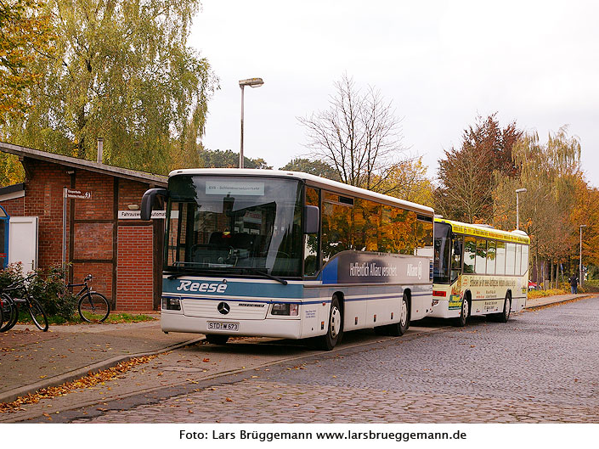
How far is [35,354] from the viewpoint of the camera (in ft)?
39.4

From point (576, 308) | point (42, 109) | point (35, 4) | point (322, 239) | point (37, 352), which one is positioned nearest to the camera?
point (37, 352)

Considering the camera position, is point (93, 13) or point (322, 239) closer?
point (322, 239)

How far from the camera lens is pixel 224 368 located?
38.9ft

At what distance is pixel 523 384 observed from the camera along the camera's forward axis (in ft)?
36.3

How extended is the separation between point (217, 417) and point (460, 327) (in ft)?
54.0

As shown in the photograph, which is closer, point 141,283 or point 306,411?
point 306,411

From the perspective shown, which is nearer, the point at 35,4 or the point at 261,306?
the point at 261,306

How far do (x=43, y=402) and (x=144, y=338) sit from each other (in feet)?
21.1

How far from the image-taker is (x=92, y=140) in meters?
33.5

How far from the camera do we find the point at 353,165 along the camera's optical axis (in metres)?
33.9

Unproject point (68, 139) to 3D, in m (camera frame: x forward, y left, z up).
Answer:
(34.40, 9.55, 3.51)

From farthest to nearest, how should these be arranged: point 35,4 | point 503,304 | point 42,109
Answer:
1. point 42,109
2. point 503,304
3. point 35,4

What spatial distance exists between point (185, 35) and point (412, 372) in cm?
2754

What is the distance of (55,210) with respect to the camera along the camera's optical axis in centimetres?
2179

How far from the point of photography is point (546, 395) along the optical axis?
9.93 metres

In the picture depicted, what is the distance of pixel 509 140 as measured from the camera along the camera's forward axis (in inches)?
2610

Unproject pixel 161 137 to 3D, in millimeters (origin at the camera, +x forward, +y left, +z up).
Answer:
(34864, 5809, 3671)

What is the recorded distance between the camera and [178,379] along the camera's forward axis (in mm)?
10537

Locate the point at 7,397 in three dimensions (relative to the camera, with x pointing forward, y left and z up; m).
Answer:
(8.52, 2.99, -1.77)

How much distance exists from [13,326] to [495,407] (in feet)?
31.1

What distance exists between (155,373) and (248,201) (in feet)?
12.1

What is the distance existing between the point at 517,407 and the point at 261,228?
5875mm
